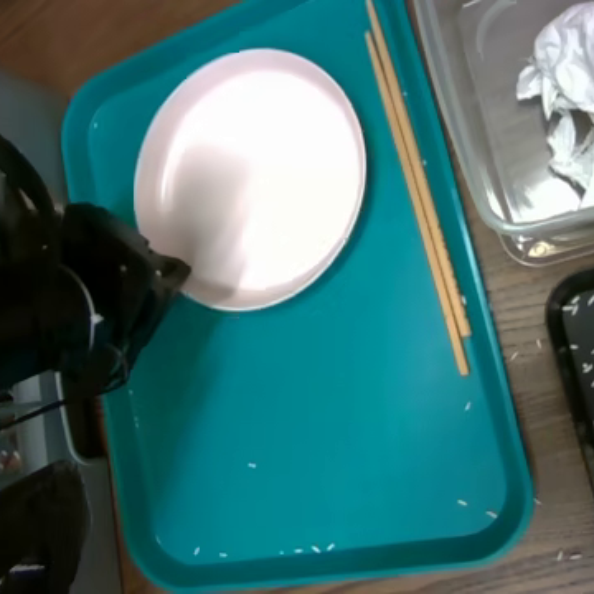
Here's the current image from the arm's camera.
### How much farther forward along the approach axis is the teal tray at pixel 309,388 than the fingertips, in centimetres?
24.2 cm

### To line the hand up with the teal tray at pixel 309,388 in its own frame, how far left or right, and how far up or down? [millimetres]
Left: 23 mm, then down: 144 mm

